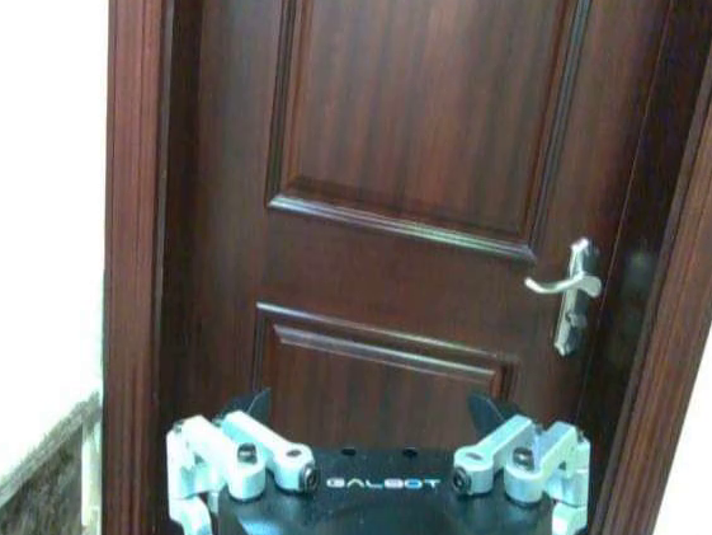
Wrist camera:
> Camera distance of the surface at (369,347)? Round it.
26 inches
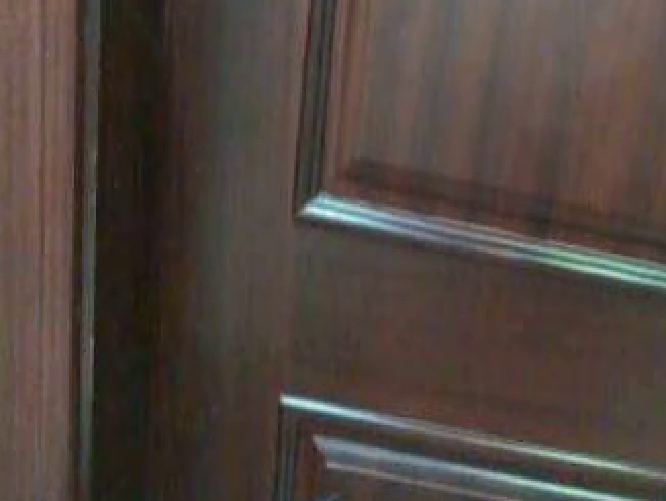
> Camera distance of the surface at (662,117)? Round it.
20 inches
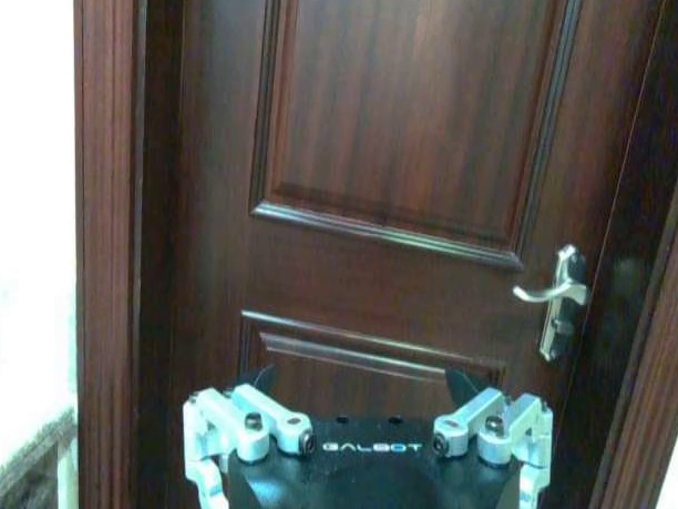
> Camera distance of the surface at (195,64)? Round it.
20 inches
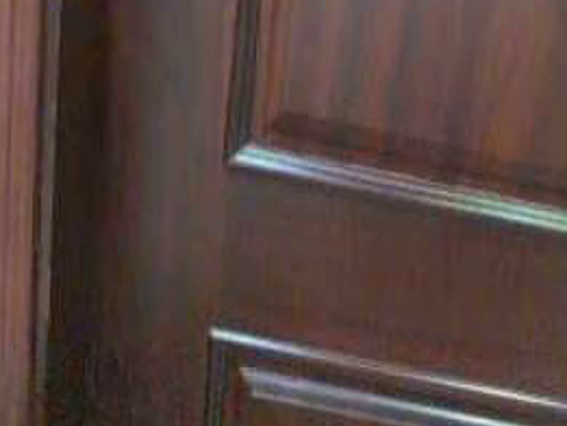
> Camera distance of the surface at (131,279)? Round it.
27 inches
